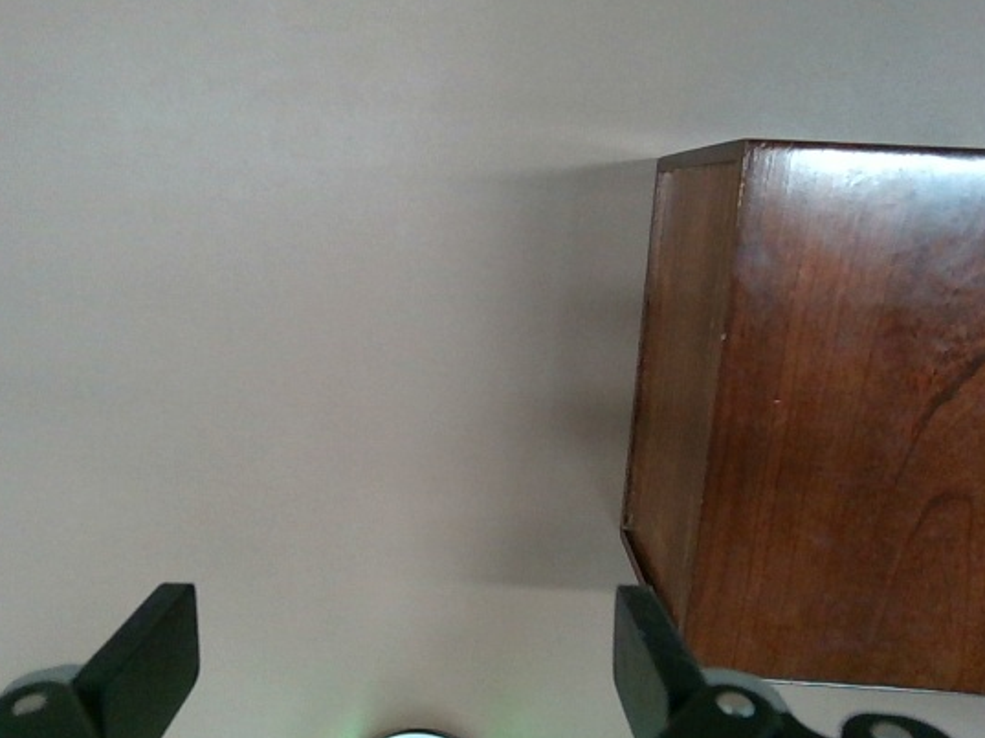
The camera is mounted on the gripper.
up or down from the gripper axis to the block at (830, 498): Down
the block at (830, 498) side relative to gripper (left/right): Right
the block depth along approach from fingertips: 0.269 metres
